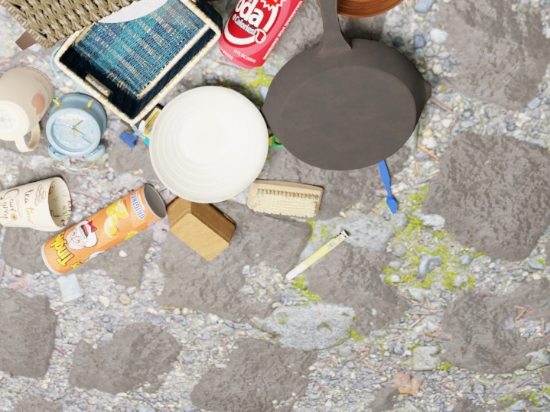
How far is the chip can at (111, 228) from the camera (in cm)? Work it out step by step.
Edge pixels: (44, 263), (161, 195)
Physical size across the line of sight ≈ 22.0 cm
Size in the image = √((161 - 44)² + (263 - 195)²) = 135 px
Focal length ≈ 700 px
Distance = focal length × physical size / size in the image = 700 × 22.0 / 135 = 114.1 cm
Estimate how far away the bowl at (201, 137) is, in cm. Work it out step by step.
Edge pixels: (149, 146), (269, 146)
Physical size across the line of sight ≈ 17.9 cm
Size in the image = 269 - 149 = 120 px
Distance = focal length × physical size / size in the image = 700 × 17.9 / 120 = 104.4 cm
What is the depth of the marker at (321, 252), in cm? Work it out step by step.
Edge pixels: (286, 279), (347, 232)
Physical size across the line of sight ≈ 13.1 cm
Size in the image = √((347 - 286)² + (279 - 232)²) = 77 px
Distance = focal length × physical size / size in the image = 700 × 13.1 / 77 = 119.1 cm
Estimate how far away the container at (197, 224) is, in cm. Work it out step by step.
Edge pixels: (170, 202), (227, 247)
Physical size across the line of sight ≈ 11.8 cm
Size in the image = √((227 - 170)² + (247 - 202)²) = 73 px
Distance = focal length × physical size / size in the image = 700 × 11.8 / 73 = 113.2 cm
